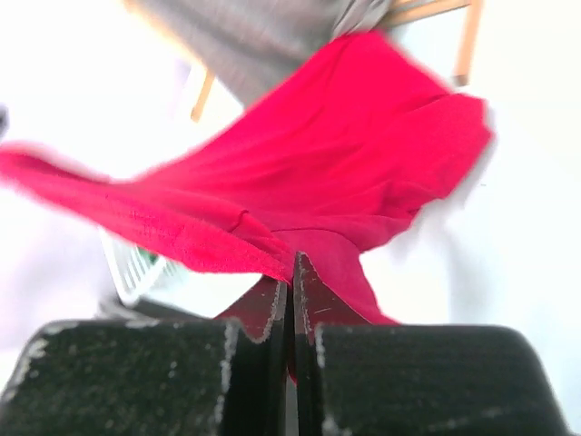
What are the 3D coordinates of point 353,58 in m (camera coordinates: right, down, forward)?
(0.084, -0.232, 0.506)

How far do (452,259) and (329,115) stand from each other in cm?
24.2

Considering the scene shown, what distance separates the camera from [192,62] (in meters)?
1.001

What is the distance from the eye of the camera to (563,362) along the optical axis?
0.321 metres

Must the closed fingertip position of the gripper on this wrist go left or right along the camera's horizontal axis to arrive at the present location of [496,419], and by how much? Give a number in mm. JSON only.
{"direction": "right", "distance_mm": 18}

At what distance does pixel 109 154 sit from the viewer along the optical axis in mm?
857

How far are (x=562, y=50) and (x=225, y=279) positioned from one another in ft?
1.866

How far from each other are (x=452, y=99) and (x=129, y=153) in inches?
26.10

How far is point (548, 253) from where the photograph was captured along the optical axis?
13.90 inches

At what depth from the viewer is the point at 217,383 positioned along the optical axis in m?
0.032

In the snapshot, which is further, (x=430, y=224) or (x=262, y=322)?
(x=430, y=224)

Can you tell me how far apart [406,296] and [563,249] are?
0.166 meters

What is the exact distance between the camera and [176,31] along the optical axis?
17.44 inches

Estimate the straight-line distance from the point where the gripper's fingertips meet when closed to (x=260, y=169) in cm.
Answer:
28.0

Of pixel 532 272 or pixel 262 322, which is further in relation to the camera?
pixel 532 272

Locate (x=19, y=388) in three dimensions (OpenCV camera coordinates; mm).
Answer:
(-24, 15, 31)

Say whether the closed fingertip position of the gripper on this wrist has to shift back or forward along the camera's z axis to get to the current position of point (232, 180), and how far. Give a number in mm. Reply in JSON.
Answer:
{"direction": "forward", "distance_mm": 254}

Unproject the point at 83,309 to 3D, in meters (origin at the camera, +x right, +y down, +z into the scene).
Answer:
(-0.501, 0.210, 0.832)

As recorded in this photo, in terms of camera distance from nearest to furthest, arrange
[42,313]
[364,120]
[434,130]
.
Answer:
[434,130], [364,120], [42,313]

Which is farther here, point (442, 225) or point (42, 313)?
point (42, 313)

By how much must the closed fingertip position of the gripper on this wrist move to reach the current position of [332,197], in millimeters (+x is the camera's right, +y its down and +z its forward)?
(44, -42, 248)

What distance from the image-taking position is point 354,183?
41.2cm

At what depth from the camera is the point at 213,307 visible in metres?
0.623

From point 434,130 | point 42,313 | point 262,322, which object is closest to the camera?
point 262,322

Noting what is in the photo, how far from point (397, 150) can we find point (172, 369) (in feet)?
1.418

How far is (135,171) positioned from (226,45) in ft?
1.453

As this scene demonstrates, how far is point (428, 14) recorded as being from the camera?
0.534 meters
